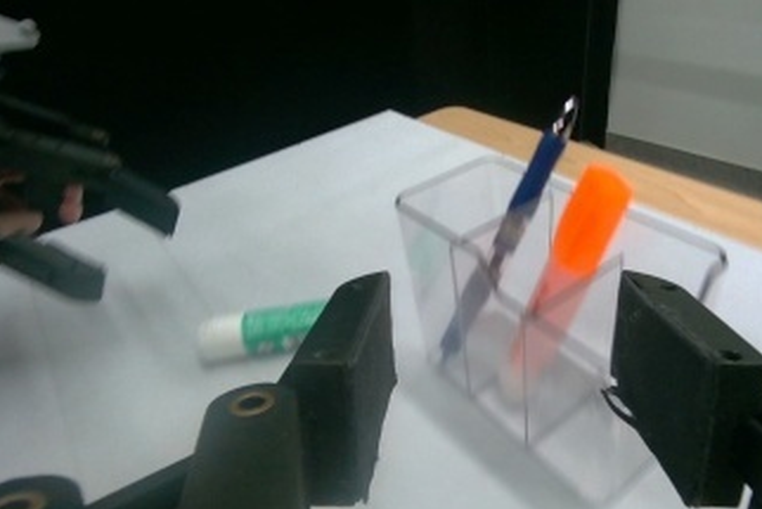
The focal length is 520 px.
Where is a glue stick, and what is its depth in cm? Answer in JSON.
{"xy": [259, 332], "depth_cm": 29.3}
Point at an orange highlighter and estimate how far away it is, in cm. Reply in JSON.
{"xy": [604, 192], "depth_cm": 19.9}
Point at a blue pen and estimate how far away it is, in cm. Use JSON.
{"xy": [524, 204], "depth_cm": 23.4}
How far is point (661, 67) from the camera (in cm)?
160.9
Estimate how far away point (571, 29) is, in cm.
121.0
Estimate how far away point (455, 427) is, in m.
0.253
